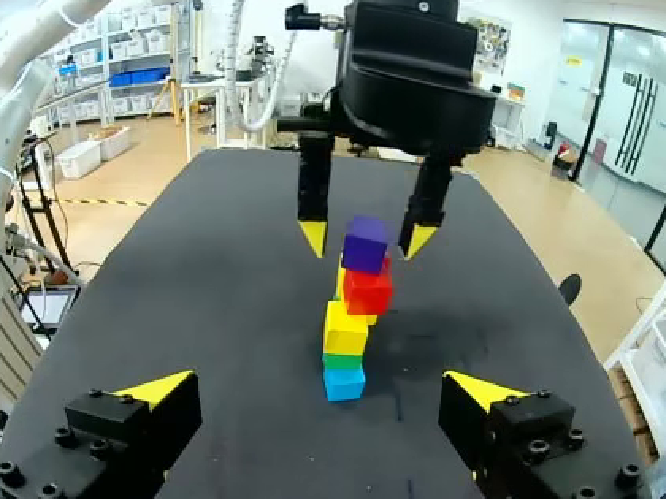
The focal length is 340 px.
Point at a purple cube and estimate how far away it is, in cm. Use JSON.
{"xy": [365, 243], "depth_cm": 23.0}
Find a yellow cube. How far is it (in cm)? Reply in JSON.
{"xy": [344, 330], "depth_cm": 24.3}
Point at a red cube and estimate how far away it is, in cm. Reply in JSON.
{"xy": [365, 290], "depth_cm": 23.8}
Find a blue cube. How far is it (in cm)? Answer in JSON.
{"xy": [344, 382], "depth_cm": 27.0}
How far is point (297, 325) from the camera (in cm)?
35.3
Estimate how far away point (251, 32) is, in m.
3.297
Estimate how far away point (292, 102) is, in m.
3.746
